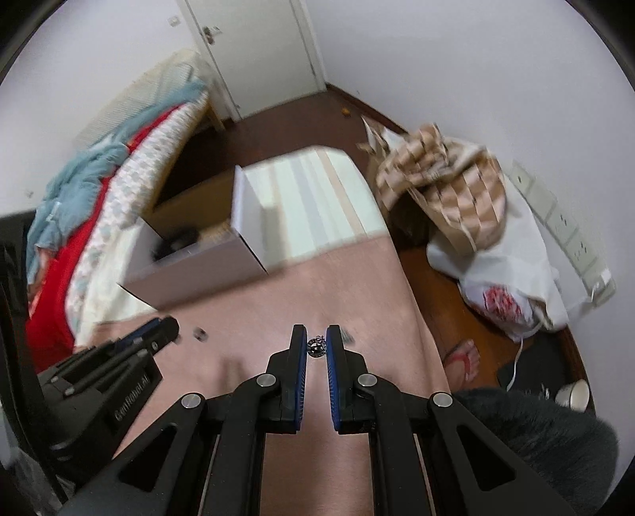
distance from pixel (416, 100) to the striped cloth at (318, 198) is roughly 0.901 metres
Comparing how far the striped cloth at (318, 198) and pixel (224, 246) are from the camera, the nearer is pixel (224, 246).
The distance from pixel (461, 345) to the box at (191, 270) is 0.608 metres.
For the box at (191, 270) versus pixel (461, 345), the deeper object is pixel (461, 345).
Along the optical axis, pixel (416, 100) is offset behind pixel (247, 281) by 0.527 metres.
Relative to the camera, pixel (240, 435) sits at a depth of 0.050 metres.
